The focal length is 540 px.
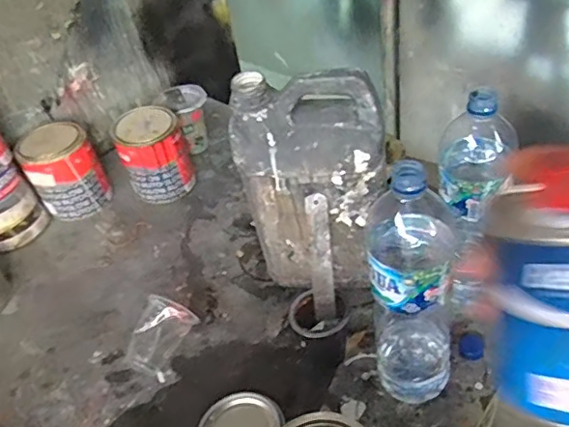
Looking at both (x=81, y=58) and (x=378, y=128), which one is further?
(x=81, y=58)

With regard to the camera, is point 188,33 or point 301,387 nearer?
point 301,387

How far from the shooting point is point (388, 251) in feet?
1.975

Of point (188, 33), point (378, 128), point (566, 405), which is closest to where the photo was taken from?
point (566, 405)

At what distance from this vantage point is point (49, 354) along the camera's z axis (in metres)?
0.790

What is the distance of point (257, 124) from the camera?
61.8cm

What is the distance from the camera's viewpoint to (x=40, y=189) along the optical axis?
94.9 cm

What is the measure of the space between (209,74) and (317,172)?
0.745 metres

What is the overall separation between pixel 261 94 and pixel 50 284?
49.1 cm

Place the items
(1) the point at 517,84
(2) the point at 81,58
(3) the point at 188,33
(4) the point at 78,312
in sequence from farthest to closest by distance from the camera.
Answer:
(1) the point at 517,84 → (3) the point at 188,33 → (2) the point at 81,58 → (4) the point at 78,312

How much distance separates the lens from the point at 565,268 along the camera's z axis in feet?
0.567

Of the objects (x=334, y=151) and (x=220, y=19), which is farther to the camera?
(x=220, y=19)

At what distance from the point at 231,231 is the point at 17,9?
1.637 feet

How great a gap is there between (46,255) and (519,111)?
4.452 ft

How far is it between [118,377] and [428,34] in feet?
4.667

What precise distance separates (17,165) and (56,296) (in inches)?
8.95

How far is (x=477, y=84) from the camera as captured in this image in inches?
66.60

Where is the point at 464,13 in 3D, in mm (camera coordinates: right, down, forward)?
(550, -613, 1610)

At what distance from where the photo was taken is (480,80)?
166.7cm

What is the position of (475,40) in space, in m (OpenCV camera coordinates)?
(0.593, -0.538, 1.627)

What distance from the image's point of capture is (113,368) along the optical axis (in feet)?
2.469

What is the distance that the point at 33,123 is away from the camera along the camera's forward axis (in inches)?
40.47

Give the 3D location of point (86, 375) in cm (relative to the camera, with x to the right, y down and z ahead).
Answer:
(-26.1, 21.6, 75.4)
